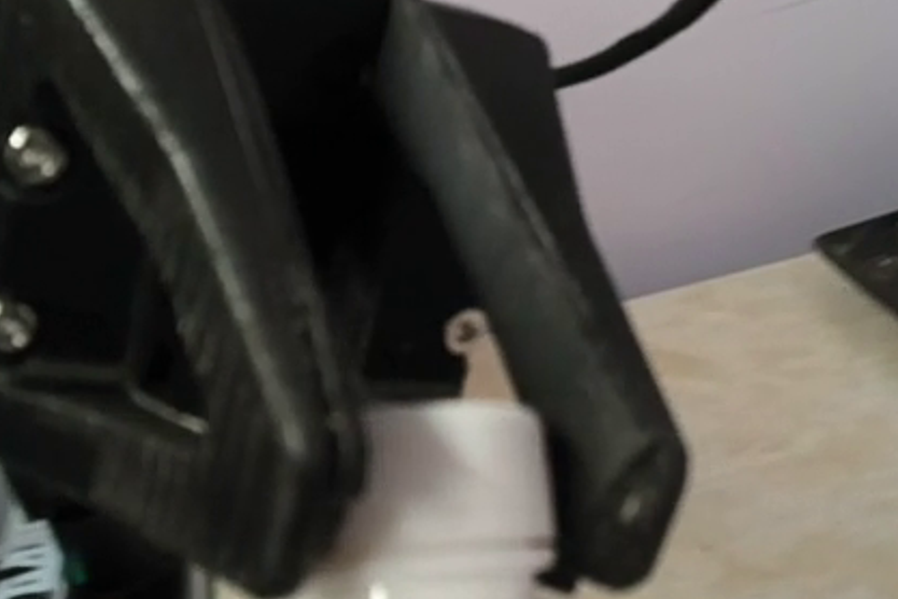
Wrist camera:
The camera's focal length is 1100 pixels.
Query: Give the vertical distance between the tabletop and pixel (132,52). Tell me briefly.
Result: Pixel (132,52) is 15 inches above the tabletop.
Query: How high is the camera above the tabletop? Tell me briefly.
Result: The camera is 16 inches above the tabletop.
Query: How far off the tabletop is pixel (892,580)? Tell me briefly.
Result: Pixel (892,580) is 0 inches above the tabletop.
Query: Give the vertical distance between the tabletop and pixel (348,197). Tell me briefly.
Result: Pixel (348,197) is 13 inches above the tabletop.
